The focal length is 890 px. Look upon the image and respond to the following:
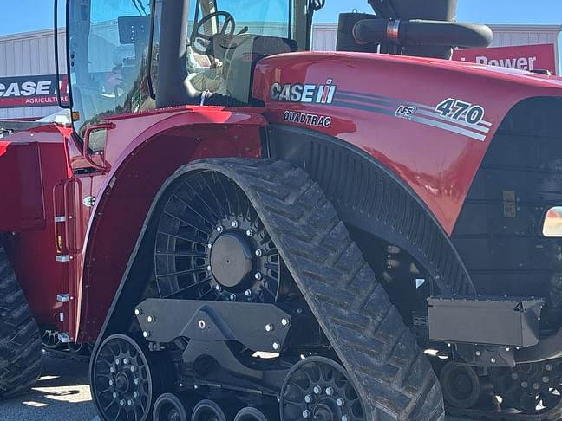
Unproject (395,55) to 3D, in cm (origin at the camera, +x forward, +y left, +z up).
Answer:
(447, -57, 78)

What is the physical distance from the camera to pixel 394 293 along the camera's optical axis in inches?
177

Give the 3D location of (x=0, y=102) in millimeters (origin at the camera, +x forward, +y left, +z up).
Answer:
(25134, 8038, 3092)

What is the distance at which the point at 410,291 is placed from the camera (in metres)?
4.44

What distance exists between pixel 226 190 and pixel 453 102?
130cm

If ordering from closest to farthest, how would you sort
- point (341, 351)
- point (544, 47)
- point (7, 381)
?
point (341, 351) < point (7, 381) < point (544, 47)

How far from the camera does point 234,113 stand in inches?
180

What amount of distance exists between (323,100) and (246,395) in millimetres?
1549

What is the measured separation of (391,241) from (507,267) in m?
0.55

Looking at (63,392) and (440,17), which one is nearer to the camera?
(440,17)

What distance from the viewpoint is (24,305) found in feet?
20.9

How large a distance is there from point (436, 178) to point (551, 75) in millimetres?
1273

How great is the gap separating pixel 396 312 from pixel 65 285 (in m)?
2.80

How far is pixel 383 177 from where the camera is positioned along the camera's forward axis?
4156mm

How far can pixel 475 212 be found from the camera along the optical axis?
3.90 metres

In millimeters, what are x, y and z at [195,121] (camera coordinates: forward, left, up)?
(4412, 426, 443)

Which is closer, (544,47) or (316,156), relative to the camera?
(316,156)

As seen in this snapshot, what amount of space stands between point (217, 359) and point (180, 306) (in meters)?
0.36

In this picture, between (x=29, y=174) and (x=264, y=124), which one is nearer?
(x=264, y=124)

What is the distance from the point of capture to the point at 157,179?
5.25m

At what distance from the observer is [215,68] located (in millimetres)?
5106

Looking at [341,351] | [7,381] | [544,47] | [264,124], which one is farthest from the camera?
[544,47]

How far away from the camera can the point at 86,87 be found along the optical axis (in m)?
5.92
